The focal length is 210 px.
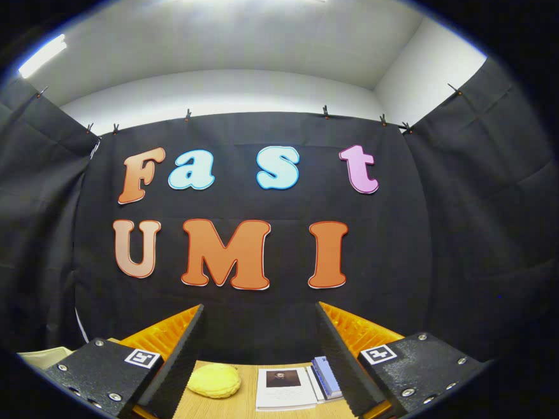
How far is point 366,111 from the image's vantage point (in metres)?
1.397

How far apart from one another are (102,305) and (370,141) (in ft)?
5.276

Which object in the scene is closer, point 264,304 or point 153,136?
point 264,304

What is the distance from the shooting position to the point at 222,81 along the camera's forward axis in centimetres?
139.6

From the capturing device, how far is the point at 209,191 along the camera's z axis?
81.2cm

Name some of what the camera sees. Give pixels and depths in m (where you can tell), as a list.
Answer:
- white booklet (285, 387)
- yellow sponge (213, 381)
- black cloth wall (420, 236): 0.731 m
- blue book (326, 376)

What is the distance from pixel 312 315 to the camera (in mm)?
682

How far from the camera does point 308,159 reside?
0.834 meters

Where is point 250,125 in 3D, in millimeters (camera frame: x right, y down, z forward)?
(-124, -450, 889)

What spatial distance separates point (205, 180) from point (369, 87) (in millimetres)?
1765

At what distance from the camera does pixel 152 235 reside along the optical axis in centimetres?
76.4

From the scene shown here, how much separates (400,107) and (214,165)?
4.498ft

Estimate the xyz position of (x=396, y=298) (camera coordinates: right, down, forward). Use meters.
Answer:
(0.487, 0.403, 0.678)

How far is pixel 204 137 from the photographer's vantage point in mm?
882

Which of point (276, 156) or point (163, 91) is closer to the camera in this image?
point (276, 156)

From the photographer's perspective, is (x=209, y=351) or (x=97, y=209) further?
(x=97, y=209)

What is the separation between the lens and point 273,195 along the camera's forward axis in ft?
2.627

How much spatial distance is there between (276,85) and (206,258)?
5.118 feet
